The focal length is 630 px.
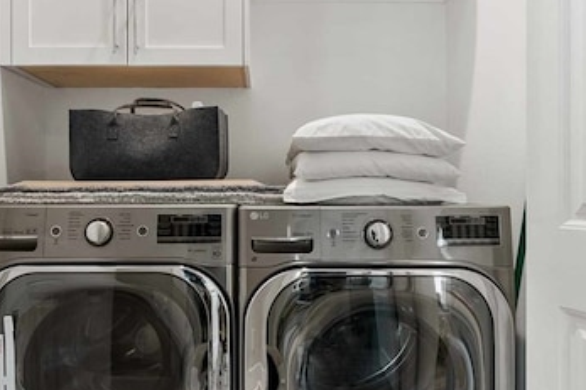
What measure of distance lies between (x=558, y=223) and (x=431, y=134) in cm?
56

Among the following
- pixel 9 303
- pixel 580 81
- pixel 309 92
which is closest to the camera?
pixel 580 81

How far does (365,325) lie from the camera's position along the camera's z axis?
1472 mm

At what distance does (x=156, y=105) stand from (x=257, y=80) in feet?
1.64

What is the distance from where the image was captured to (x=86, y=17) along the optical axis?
5.85ft

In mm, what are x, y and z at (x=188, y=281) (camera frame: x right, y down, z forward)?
(-241, 198, 1440)

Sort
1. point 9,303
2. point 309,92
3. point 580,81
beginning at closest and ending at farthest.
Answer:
point 580,81 → point 9,303 → point 309,92

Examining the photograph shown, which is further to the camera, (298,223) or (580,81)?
(298,223)

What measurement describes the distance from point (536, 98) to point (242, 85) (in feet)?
4.02

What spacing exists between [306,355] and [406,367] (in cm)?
24

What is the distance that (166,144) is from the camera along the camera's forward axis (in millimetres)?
1689

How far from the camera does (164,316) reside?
145 centimetres

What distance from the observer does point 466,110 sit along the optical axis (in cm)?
201

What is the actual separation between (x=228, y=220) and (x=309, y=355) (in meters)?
0.37

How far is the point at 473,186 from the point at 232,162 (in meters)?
0.82

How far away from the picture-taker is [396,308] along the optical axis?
1468 mm

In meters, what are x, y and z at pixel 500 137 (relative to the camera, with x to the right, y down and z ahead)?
(0.58, -0.16, 1.78)

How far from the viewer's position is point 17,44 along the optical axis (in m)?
1.77

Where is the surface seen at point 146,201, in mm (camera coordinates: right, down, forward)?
(-359, 16, 1522)

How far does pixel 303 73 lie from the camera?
2.21m

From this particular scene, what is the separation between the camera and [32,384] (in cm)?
144

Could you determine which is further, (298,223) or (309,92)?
(309,92)
